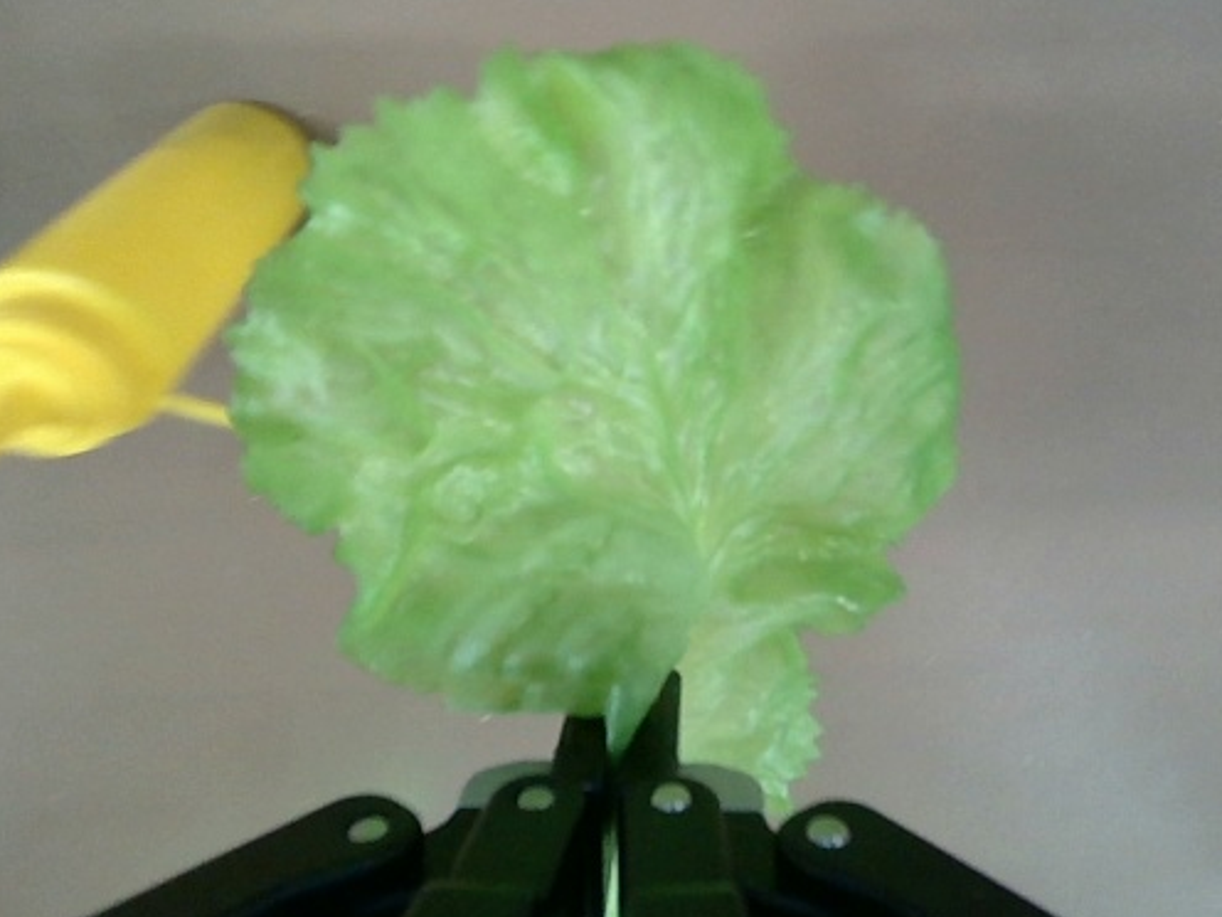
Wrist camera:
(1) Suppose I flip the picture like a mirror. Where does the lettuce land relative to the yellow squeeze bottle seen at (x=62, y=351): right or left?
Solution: left
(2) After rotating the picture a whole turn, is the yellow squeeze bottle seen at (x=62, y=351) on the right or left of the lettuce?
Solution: left
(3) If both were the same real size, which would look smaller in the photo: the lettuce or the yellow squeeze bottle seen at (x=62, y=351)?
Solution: the yellow squeeze bottle
